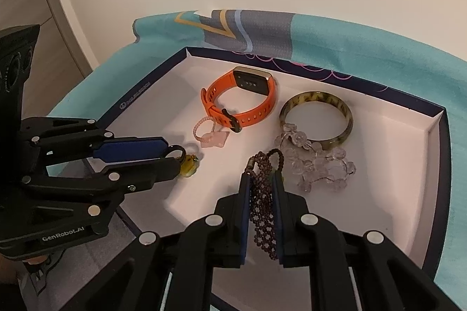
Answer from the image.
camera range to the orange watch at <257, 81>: 19.9 cm.
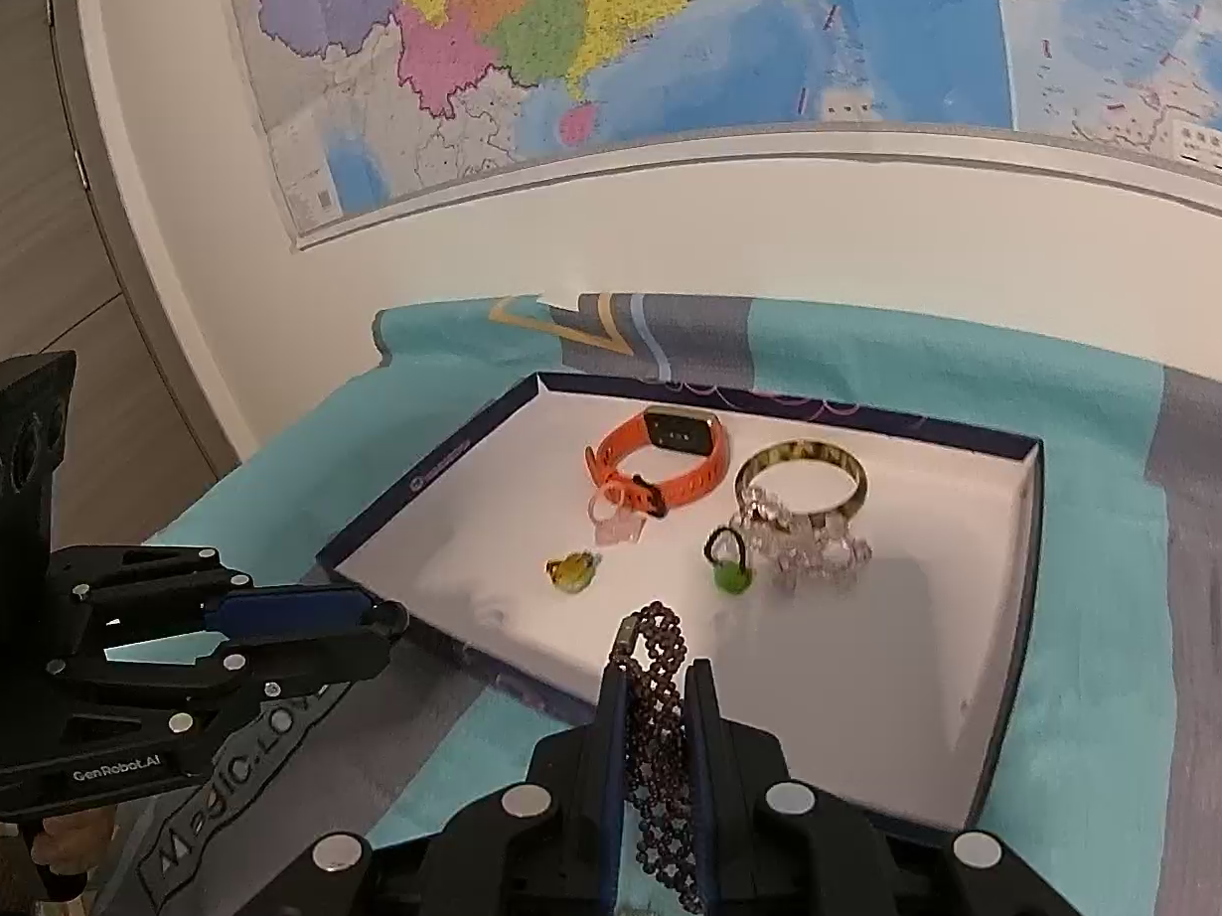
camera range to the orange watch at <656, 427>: 32.1 cm.
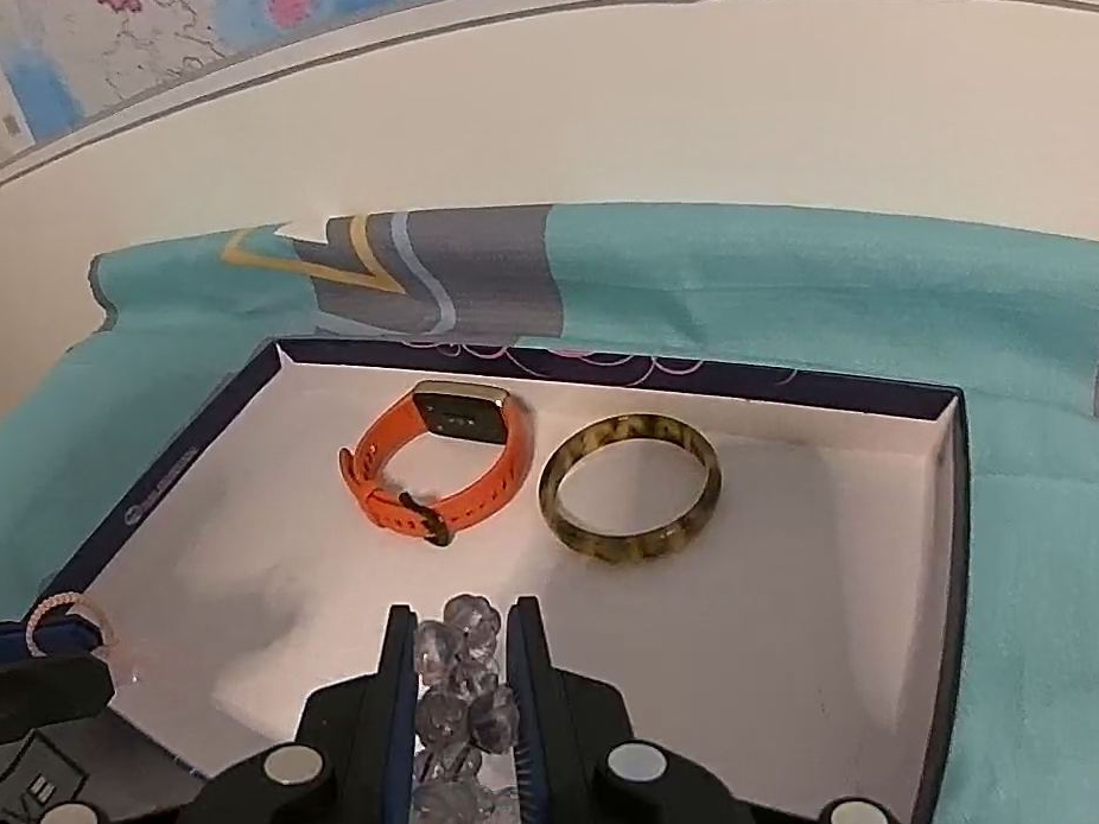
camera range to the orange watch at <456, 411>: 27.8 cm.
